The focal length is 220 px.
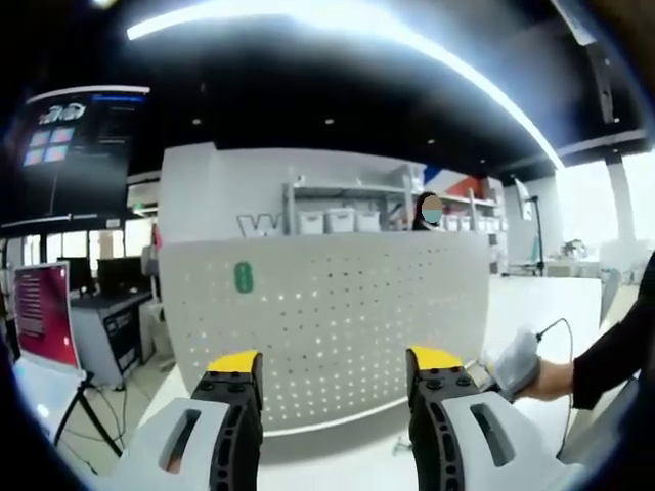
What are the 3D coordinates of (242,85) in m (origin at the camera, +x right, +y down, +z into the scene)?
(-0.897, -1.667, 1.589)

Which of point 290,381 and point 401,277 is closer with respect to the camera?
point 290,381

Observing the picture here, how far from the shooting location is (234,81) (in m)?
1.51

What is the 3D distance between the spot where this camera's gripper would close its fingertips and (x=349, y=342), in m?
0.24

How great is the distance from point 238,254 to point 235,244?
1.4cm

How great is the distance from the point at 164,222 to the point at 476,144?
4790mm

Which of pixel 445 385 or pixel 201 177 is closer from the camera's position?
pixel 445 385

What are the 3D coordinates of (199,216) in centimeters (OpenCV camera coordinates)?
(-161.5, -41.8, 229.6)

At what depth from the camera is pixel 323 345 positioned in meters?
0.33

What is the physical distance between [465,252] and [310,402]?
451 millimetres

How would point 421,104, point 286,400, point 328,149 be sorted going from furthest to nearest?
point 328,149 → point 421,104 → point 286,400

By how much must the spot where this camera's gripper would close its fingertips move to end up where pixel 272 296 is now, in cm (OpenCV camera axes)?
(-8.2, 1.6, 18.0)

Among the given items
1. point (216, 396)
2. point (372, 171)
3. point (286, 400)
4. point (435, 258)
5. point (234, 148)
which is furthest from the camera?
point (372, 171)

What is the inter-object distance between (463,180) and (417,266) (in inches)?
180.18

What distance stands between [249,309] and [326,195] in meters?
2.46

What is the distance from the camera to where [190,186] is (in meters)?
2.24

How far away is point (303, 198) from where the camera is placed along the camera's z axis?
2.69 m

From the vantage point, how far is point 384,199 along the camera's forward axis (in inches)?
120.46

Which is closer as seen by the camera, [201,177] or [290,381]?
[290,381]

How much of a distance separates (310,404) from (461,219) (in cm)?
357.0

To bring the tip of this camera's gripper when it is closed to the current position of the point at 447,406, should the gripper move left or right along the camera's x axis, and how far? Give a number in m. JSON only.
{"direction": "right", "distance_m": 0.042}

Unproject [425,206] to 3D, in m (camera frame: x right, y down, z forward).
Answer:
(0.721, -0.339, 1.530)

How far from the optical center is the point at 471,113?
6.732 ft

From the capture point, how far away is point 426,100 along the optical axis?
1975 millimetres

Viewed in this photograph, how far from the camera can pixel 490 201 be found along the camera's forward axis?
11.657 ft

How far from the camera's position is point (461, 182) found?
3.79 meters

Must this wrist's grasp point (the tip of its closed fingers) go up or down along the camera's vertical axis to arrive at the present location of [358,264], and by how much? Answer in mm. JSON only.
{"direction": "up", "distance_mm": 28}
